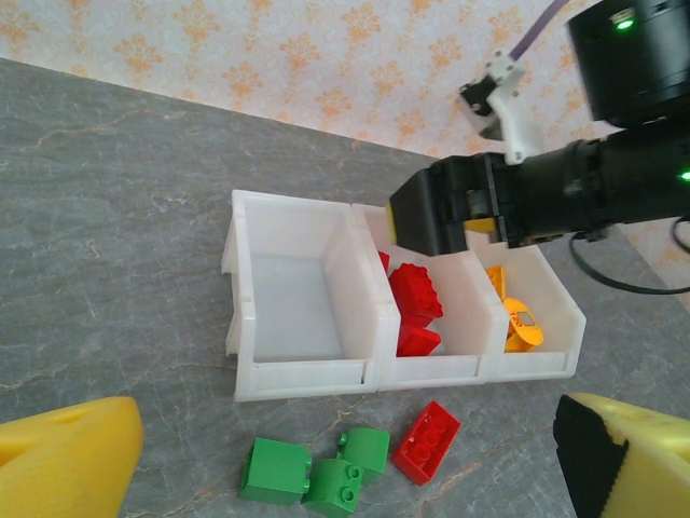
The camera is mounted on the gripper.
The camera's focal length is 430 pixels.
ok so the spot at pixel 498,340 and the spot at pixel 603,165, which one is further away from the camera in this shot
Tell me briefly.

The spot at pixel 498,340 is the more distant one.

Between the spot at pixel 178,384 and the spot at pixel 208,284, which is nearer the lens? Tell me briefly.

The spot at pixel 178,384.

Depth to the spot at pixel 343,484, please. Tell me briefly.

It's about 300 millimeters away.

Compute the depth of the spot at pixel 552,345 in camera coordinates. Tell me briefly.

I'd estimate 462 millimeters.

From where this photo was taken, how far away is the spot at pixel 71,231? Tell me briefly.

Maybe 393 millimeters.

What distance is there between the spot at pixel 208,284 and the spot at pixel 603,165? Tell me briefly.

They're about 333 millimeters apart.

